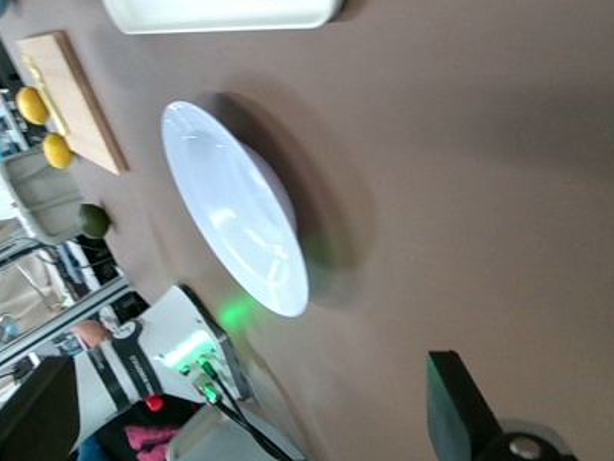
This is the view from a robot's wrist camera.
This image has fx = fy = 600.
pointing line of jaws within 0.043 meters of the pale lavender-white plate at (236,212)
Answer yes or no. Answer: no
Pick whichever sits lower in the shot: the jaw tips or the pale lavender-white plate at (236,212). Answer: the jaw tips
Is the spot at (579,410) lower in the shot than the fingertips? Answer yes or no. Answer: yes
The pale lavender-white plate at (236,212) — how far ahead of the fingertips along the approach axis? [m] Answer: 0.430 meters
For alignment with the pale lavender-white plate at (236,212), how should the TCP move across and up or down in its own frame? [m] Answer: 0.042 meters left, 0.058 meters down
